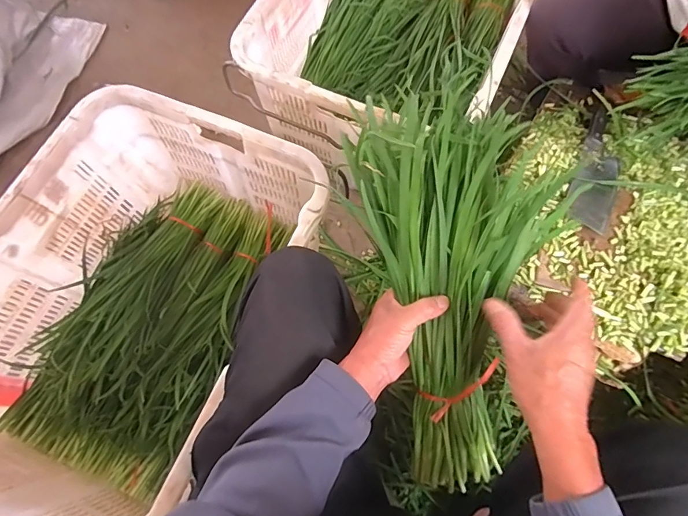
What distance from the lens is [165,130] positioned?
827 millimetres

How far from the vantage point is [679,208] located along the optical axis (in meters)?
0.723

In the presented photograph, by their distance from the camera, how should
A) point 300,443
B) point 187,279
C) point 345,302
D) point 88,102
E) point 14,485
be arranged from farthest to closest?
point 187,279
point 88,102
point 14,485
point 345,302
point 300,443

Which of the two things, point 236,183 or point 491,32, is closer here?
point 236,183

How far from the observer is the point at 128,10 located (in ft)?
4.439

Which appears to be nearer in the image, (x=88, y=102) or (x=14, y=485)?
(x=14, y=485)

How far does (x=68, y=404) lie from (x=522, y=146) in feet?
3.094

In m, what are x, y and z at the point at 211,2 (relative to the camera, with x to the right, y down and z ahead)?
(-0.437, -0.846, 1.398)

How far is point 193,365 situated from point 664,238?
833mm

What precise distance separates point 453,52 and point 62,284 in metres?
0.945

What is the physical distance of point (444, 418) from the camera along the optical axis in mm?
499

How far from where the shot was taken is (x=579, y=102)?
2.738 ft

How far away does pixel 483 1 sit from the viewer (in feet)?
3.425

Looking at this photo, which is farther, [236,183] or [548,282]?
[236,183]

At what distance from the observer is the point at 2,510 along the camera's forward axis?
0.578m

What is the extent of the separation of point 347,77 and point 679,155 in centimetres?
70.5

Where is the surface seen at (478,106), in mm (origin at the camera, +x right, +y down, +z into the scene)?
(237, -266, 742)

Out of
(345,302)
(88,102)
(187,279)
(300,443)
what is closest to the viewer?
(300,443)

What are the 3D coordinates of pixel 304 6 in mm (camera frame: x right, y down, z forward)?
(-87, -564, 948)

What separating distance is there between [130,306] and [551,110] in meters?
0.897

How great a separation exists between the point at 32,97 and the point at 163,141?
622 millimetres

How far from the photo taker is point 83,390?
74.4 centimetres

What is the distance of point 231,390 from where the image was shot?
0.506 meters
